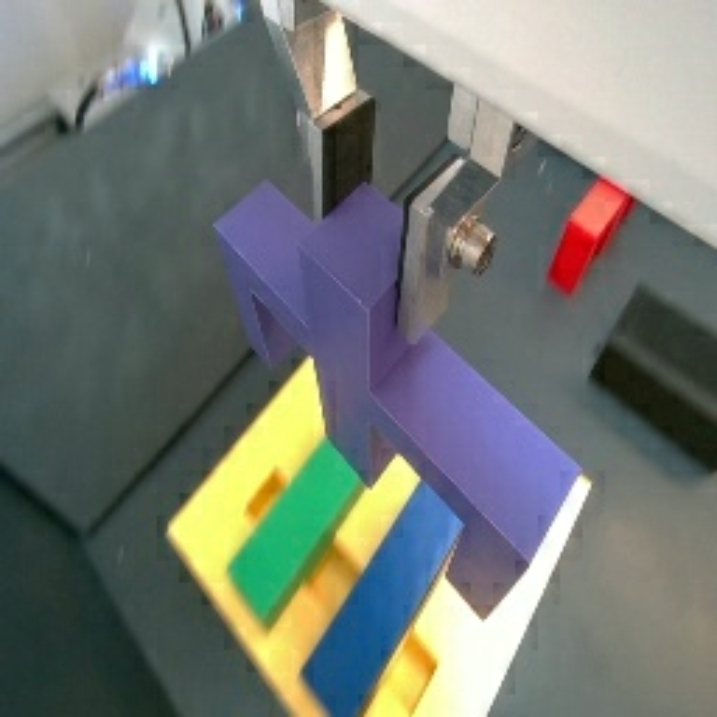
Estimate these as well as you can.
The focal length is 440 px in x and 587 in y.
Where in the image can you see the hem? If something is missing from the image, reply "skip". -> skip
Locate a yellow board and estimate the distance from the camera (m). If something is missing from the image, reply "skip". -> (225, 491), 0.338 m
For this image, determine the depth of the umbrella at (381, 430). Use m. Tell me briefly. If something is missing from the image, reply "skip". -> skip
Locate a red block and estimate the distance from the camera (m). If something is missing from the image, reply "skip". -> (589, 233), 0.428 m
What distance is the blue bar at (387, 592) from the camera at in m? Tell me briefly. If something is missing from the image, reply "skip". -> Roughly 0.279 m.
From this vantage point, how far off is the spot at pixel (233, 149) in m? Tell me briefly. -> Roughly 0.431 m.
